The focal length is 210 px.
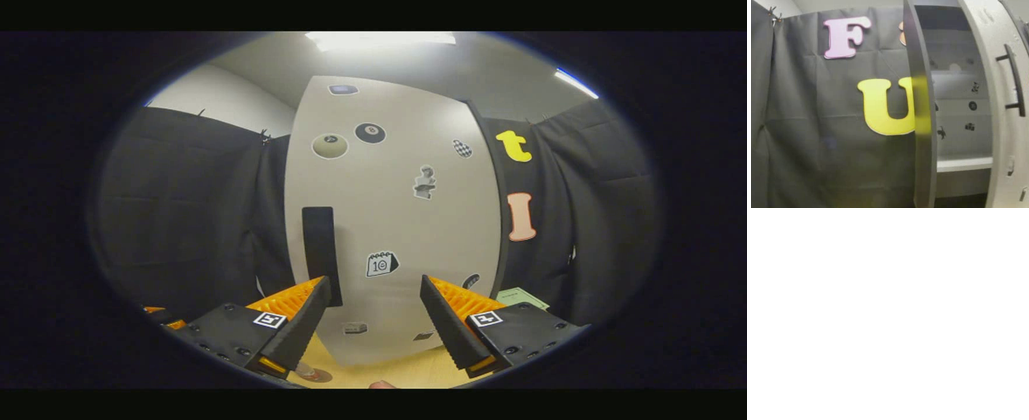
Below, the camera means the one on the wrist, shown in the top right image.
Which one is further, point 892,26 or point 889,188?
point 892,26

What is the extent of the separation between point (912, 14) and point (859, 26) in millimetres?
598

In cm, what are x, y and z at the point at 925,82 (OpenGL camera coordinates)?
(9.9, 6.6, -54.6)

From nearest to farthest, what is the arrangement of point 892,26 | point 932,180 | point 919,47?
point 932,180
point 919,47
point 892,26

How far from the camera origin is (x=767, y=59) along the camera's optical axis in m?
0.957

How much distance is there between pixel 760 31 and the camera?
0.904 metres

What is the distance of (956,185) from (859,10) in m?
1.178

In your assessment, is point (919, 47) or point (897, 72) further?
point (897, 72)

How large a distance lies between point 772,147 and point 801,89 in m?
0.368

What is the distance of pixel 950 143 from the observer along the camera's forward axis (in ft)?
2.538

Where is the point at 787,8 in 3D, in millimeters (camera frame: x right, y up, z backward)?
(-1115, 1373, -1962)

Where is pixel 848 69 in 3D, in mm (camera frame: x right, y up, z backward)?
(-203, 201, -1000)

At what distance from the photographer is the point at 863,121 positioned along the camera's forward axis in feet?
2.978

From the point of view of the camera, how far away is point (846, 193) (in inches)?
32.97

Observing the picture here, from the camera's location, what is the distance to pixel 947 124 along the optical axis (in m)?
0.784

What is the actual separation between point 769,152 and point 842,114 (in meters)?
0.440

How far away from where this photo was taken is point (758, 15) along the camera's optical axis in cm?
88.1

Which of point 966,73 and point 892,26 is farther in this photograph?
point 892,26

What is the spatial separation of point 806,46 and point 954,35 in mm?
778

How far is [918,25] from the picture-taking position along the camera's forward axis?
561mm

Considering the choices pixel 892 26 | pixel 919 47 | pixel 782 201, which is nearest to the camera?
pixel 919 47

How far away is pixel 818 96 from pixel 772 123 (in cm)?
28.6

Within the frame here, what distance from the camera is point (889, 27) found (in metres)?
1.102
